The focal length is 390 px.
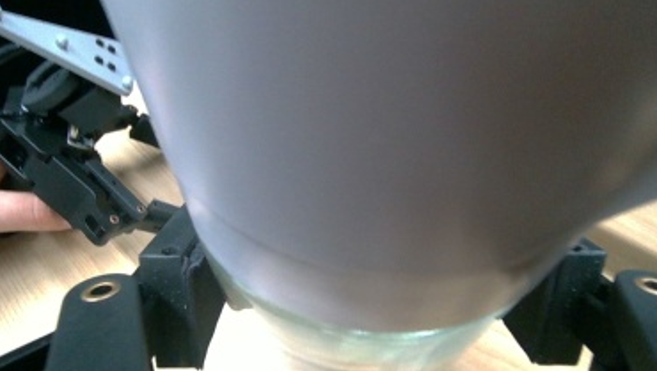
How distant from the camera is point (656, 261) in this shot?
282 mm

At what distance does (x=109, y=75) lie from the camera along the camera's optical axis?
20.9cm

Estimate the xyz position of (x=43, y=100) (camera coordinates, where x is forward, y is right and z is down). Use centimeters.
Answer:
(20.5, -15.7, -4.7)

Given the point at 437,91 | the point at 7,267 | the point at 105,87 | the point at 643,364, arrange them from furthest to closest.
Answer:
the point at 7,267, the point at 105,87, the point at 643,364, the point at 437,91

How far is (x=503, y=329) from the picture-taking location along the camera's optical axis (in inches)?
9.59

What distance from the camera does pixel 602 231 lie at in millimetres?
298

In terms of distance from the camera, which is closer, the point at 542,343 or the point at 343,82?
the point at 343,82

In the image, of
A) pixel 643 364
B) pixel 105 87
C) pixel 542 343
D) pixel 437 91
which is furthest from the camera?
pixel 105 87

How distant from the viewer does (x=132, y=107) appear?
29.6 centimetres

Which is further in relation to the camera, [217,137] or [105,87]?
[105,87]

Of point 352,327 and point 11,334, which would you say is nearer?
point 352,327

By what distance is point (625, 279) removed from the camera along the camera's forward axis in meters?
0.068

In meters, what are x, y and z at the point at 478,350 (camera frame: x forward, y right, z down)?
(0.234, 0.090, 0.099)

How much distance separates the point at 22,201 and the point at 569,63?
27.2cm

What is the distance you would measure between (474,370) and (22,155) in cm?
29.2

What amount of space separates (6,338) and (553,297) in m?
0.288

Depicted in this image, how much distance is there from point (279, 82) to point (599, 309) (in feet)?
0.230

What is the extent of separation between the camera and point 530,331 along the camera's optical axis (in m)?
0.080

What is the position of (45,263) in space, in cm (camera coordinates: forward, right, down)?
(25.8, -19.5, 5.4)

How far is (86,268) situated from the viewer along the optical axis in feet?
0.841

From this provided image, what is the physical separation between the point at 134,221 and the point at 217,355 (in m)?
0.095

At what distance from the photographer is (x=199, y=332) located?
0.240 ft
